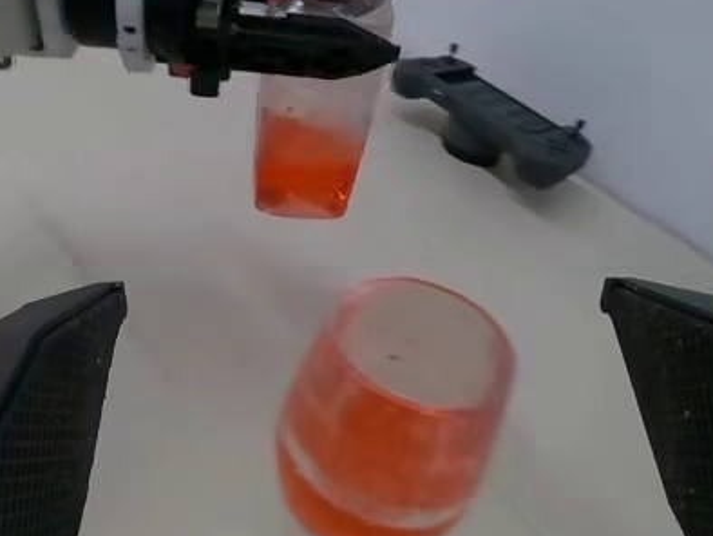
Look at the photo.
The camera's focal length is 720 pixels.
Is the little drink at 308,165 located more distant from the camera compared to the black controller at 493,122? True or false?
False

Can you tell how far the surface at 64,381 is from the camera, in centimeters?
Roughly 7.8cm from the viewpoint.

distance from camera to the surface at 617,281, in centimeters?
The surface at 617,281 sits about 10.7cm away.

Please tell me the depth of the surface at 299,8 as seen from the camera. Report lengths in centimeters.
28.7cm from the camera.

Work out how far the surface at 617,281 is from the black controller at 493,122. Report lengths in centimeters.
Just about 57.1cm.

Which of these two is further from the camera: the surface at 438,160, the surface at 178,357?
The surface at 438,160, I'd say.

